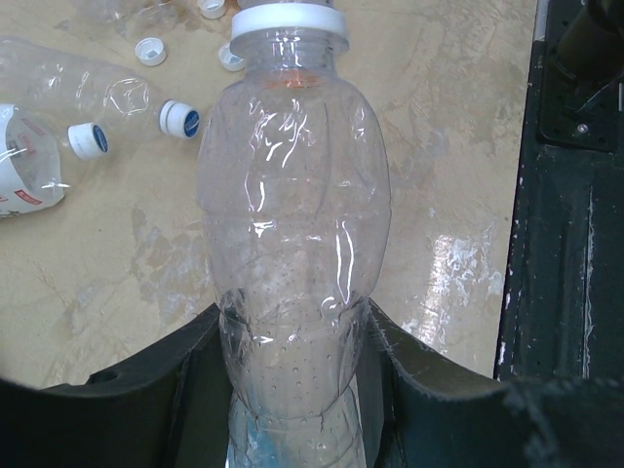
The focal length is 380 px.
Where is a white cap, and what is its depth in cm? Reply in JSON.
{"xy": [178, 117], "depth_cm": 33.2}
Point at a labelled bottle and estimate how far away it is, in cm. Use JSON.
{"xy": [59, 83], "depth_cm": 33.5}
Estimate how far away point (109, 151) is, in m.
0.37
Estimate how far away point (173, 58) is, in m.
0.41
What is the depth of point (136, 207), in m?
0.35
